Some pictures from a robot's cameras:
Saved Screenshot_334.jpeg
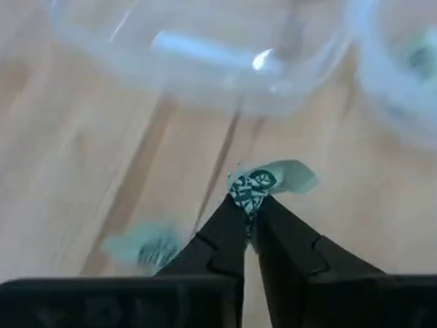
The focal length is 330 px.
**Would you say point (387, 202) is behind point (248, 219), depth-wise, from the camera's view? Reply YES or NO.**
YES.

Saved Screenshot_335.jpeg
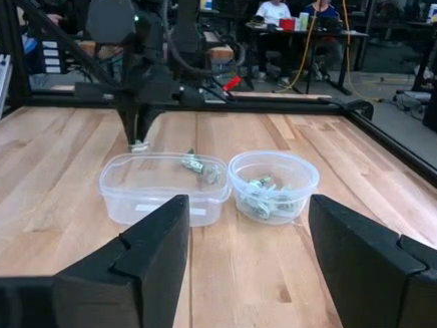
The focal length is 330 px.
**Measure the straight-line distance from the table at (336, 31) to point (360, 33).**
Straight line: 13.0 inches.

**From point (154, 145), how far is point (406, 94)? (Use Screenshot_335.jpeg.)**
That's roughly 144.9 inches.

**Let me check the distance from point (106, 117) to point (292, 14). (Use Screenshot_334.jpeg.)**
They're about 4.9 inches apart.

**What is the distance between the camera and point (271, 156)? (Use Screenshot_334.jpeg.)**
Looks like 6.3 inches.

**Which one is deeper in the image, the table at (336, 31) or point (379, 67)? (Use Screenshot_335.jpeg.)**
Point (379, 67), by depth.

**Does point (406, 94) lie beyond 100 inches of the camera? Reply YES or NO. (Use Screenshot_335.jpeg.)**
YES.

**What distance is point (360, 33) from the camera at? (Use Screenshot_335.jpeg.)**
Around 137.9 inches.

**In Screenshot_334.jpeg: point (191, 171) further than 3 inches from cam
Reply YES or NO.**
YES.

